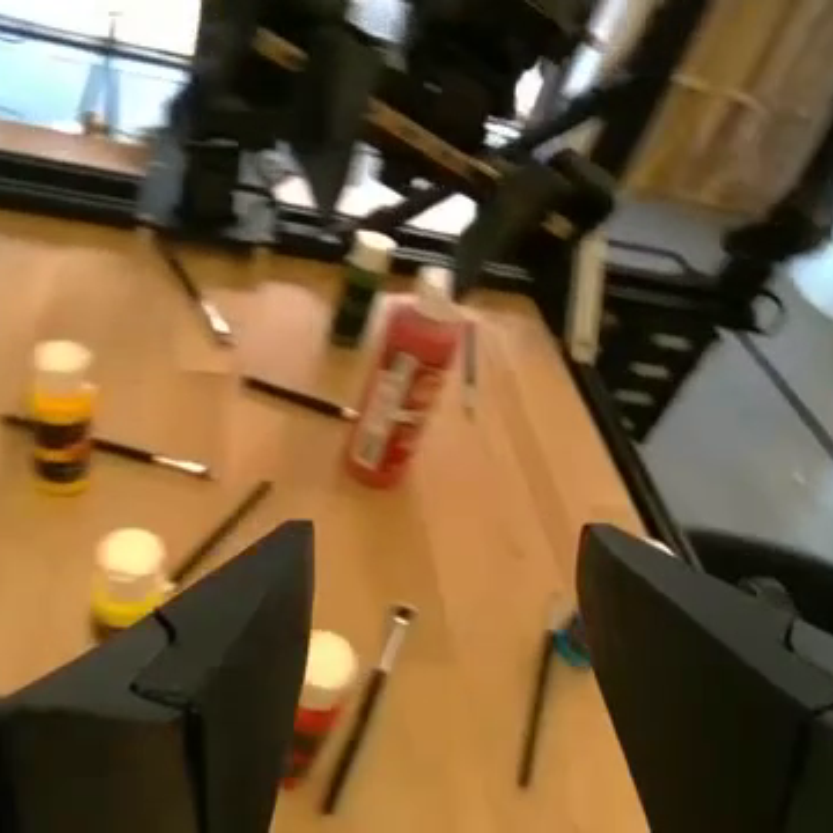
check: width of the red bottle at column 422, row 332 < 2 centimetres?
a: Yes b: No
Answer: b: No
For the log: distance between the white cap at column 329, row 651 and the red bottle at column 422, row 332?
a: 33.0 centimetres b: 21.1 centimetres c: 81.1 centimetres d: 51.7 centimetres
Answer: b: 21.1 centimetres
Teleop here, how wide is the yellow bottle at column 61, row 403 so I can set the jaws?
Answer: 3.1 centimetres
